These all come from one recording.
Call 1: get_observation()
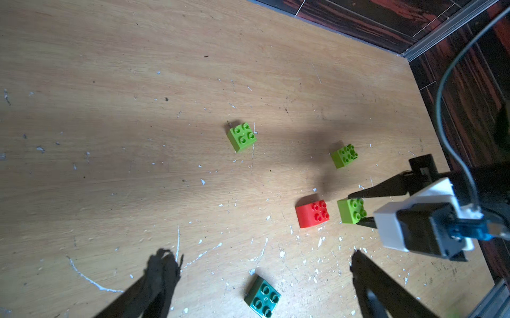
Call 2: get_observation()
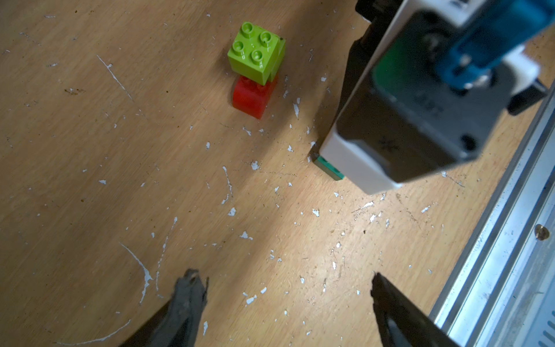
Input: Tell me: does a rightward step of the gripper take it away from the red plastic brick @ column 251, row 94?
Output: Yes
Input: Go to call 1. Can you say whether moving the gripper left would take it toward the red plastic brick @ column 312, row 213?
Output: No
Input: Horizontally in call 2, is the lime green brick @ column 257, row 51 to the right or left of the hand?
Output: left
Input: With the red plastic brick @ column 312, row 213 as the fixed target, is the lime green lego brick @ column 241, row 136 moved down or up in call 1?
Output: down
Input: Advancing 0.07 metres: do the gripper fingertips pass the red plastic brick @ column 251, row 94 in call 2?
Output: No
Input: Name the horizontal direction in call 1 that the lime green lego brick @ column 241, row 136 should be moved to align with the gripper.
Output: right
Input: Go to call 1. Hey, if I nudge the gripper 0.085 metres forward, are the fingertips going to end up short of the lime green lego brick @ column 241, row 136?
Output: Yes
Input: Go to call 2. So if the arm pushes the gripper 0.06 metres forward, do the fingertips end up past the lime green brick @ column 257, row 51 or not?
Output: No
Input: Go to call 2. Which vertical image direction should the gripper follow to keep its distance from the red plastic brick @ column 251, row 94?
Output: down
